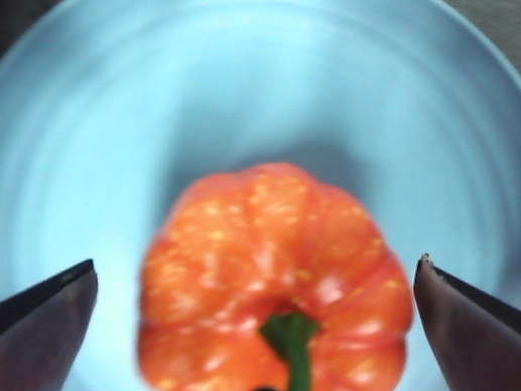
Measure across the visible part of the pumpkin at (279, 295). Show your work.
Real size ≈ 6.8 cm
Edge pixels: (141, 295), (410, 295)
Apparent size = 410 − 141 = 269 px
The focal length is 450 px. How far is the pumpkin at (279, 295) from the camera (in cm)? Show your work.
Distance = focal length × real size / apparent size = 450 × 6.8 / 269 = 11.4 cm
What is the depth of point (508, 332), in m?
0.092
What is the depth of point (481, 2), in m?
0.166
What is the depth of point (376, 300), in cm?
11.1
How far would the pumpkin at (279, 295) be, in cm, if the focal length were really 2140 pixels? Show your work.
Distance = focal length × real size / apparent size = 2140 × 6.8 / 269 = 54.1 cm
